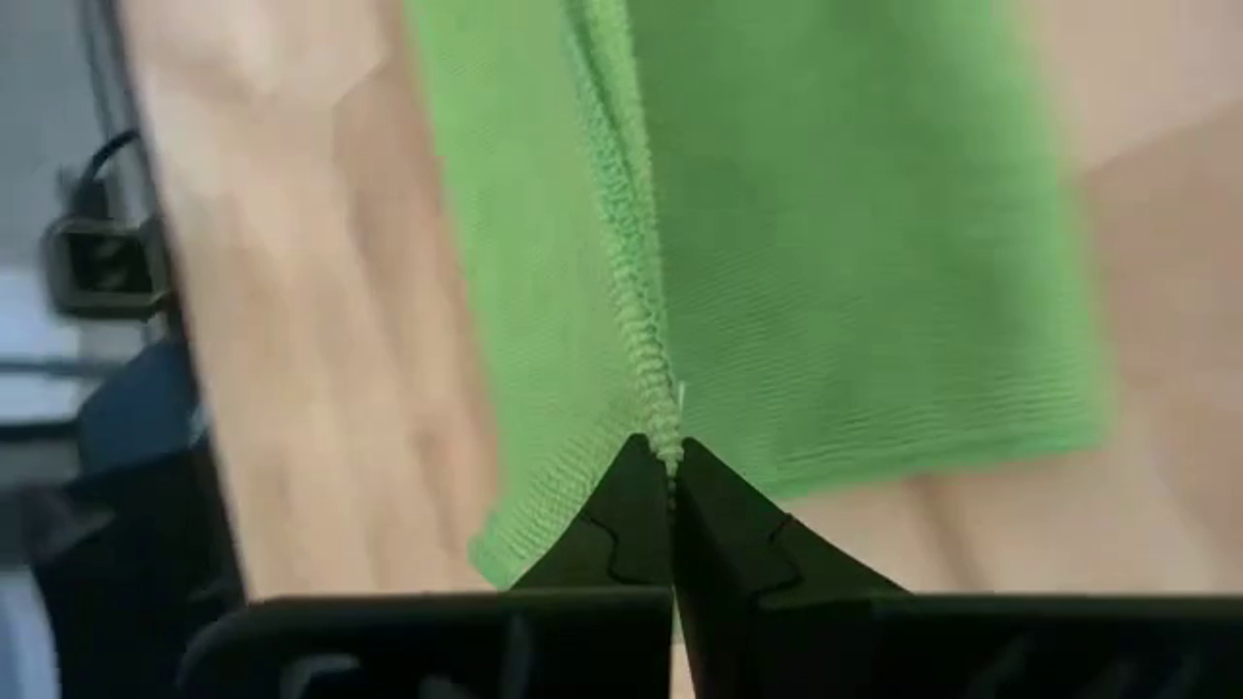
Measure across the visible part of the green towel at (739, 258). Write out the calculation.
Real size ≈ 19.4 cm
Edge pixels: (471, 291), (1072, 219)
Apparent size = √((1072 − 471)² + (291 − 219)²) = 605 px
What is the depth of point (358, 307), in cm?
28.2
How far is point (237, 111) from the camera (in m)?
0.327
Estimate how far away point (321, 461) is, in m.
0.299
